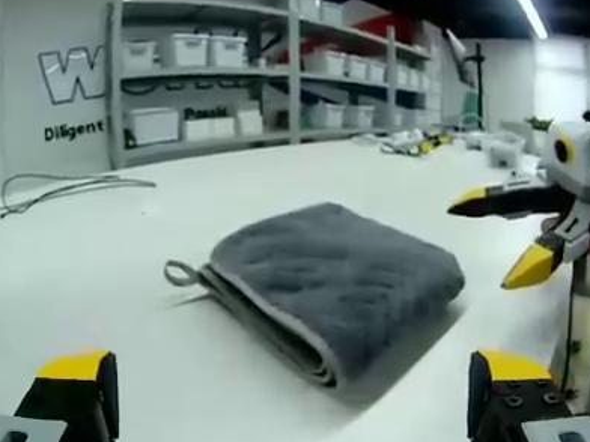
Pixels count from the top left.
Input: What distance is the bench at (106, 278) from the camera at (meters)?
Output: 0.321
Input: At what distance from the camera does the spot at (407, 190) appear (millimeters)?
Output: 681
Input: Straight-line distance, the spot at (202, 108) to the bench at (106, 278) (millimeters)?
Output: 2820
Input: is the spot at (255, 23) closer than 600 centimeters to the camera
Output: Yes.
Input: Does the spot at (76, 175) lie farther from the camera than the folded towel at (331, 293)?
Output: Yes.
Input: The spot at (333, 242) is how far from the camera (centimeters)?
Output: 26.7
